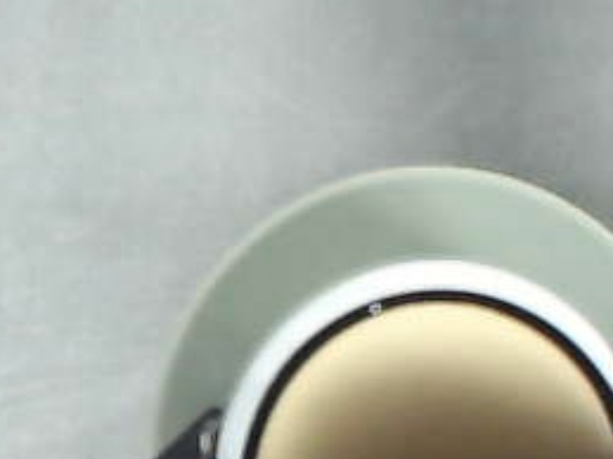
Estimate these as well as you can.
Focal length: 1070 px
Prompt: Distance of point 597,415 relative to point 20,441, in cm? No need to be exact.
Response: ~31 centimeters.

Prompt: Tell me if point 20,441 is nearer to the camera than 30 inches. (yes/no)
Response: Yes.

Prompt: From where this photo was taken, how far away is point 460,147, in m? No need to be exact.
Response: ~0.38 meters.

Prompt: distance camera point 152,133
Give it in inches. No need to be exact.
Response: ~16 inches.

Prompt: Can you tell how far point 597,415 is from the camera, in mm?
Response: ~108 millimeters.

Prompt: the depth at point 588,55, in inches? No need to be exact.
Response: ~15 inches.

